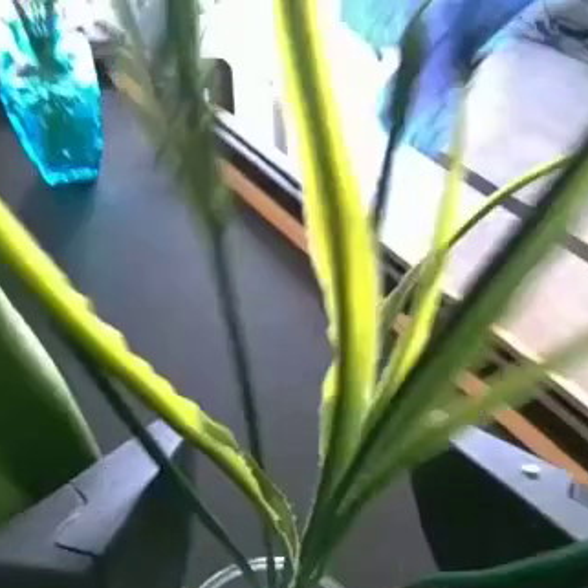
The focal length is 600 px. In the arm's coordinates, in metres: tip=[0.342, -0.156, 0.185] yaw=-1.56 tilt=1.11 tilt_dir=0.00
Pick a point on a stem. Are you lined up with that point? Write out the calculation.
Stem: at (587, 552)
Going straight down, the gripper lands: below the picture
Error right in the picture ≈ 0.022 m
Error up in the picture ≈ -0.037 m (measured parallel to the ground, though from here the point appears above the landing spot)
Picture right, in the arm's axes = (cos(yaw), sin(yaw)) = (cos(-1.56), sin(-1.56)) = (0.011, -1.000)
Picture up, in the arm's axes = (-sin(yaw), cos(yaw)) = (1.000, 0.011)
Move = error right × picture right + error up × picture up = 0.022 × (0.011, -1.000) + (-0.037) × (1.000, 0.011) = (-0.037, -0.022) m
Goal = tip + move = (0.342, -0.156) + (-0.037, -0.022) = (0.305, -0.178) m
Length of the move = √((-0.037)² + (-0.022)²) = 0.043 m
Lined up (within 0.02 m)? 0.043 ≥ 0.02, so no
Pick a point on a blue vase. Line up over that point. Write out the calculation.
Blue vase: at (50, 88)
Going straight down, the gripper lands: below the picture
Error right in the picture ≈ -0.156 m
Error up in the picture ≈ 0.357 m
Picture right, in the arm's axes = (cos(yaw), sin(yaw)) = (cos(-1.56), sin(-1.56)) = (0.011, -1.000)
Picture up, in the arm's axes = (-sin(yaw), cos(yaw)) = (1.000, 0.011)
Move = error right × picture right + error up × picture up = -0.156 × (0.011, -1.000) + 0.357 × (1.000, 0.011) = (0.355, 0.160) m
Goal = tip + move = (0.342, -0.156) + (0.355, 0.160) = (0.697, 0.004) m
Length of the move = √(0.355² + 0.160²) = 0.389 m
Already lined up (within 0.02 m)? 0.389 ≥ 0.02, so no
